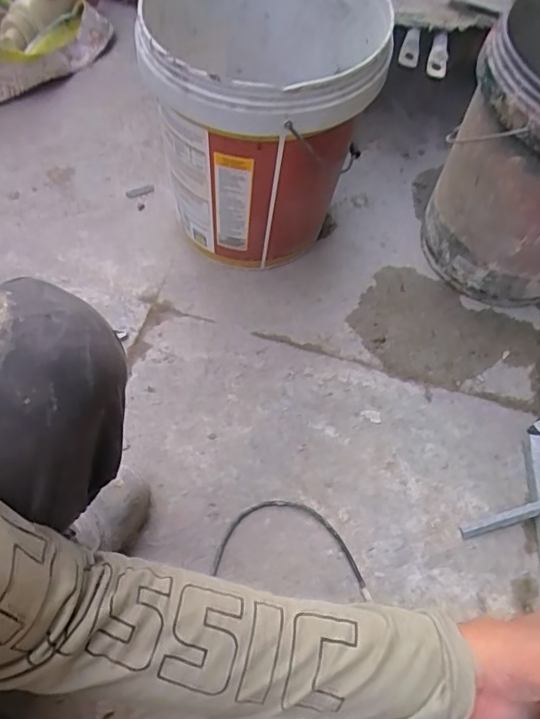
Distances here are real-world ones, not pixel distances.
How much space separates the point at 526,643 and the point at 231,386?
20.47 inches

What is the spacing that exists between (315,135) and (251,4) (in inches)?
10.17

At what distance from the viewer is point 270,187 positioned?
0.700 meters

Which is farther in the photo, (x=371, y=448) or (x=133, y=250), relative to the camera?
(x=133, y=250)

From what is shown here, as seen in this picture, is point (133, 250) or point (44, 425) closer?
point (44, 425)

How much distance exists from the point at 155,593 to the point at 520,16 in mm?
783

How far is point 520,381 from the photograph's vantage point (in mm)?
817

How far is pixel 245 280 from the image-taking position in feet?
2.828

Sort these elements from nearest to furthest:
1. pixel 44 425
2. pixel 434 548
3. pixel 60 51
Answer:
pixel 44 425
pixel 434 548
pixel 60 51

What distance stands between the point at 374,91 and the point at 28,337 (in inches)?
21.64

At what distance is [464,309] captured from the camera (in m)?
0.877

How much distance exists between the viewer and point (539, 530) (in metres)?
0.690

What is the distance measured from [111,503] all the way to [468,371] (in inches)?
22.03

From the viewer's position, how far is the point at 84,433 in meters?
0.278

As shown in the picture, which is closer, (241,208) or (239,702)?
(239,702)

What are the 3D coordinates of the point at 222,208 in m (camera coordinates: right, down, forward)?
(-0.068, -0.211, 0.750)

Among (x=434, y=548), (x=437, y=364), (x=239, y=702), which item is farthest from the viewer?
(x=437, y=364)

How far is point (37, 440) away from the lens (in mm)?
254

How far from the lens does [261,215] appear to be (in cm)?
75.0

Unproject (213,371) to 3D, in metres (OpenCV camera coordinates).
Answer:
(-0.086, 0.020, 0.773)

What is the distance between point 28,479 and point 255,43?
77.8 cm

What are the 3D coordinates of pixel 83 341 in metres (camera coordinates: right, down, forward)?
(-0.098, -0.009, 0.267)

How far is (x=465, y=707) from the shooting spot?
0.996 ft
